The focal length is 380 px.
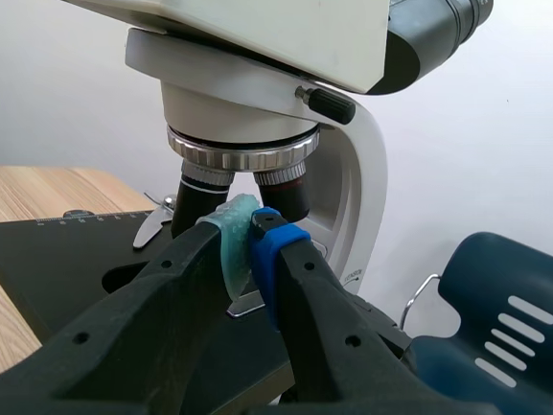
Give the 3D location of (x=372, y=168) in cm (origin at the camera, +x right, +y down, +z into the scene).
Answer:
(5.4, -2.2, 21.2)

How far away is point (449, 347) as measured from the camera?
3.460 ft

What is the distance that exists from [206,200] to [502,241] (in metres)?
1.05

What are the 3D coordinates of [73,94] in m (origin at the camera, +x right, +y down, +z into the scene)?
(-0.613, -0.341, 1.139)

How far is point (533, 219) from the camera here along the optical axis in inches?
38.88

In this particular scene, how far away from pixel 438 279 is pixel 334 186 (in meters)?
0.95

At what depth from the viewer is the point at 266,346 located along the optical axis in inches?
5.57

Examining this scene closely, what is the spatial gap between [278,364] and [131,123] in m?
1.19

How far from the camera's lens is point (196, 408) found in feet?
0.35

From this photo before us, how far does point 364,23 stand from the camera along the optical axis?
0.14m

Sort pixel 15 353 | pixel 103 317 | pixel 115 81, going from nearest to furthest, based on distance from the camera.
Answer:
pixel 103 317 < pixel 15 353 < pixel 115 81

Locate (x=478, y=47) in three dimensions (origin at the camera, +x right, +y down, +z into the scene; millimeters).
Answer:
(537, -426, 979)

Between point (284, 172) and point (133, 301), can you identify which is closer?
point (133, 301)

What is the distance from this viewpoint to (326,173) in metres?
0.23

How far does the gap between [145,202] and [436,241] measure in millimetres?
820

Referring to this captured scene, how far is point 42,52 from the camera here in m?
1.08

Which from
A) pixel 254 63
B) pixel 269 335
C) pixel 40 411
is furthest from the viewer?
pixel 269 335

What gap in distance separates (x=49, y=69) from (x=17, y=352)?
41.04 inches

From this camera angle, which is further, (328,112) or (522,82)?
(522,82)

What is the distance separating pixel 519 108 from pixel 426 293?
0.56 metres

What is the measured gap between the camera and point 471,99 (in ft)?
3.30

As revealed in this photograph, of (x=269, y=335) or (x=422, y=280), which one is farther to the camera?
(x=422, y=280)

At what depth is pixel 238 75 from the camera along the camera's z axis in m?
0.12
